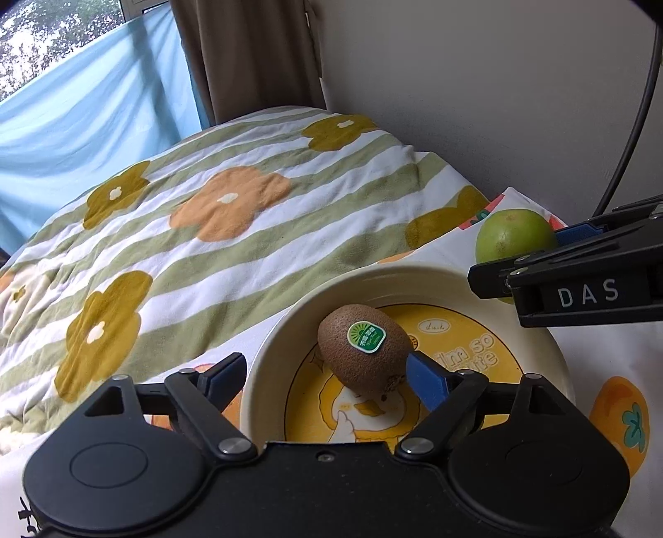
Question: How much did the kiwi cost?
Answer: Can't tell from the photo

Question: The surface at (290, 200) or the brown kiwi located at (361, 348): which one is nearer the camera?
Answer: brown kiwi located at (361, 348)

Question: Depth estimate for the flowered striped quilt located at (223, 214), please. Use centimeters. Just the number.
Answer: 63.3

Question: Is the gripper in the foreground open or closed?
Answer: Open

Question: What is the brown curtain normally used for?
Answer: Covering a window

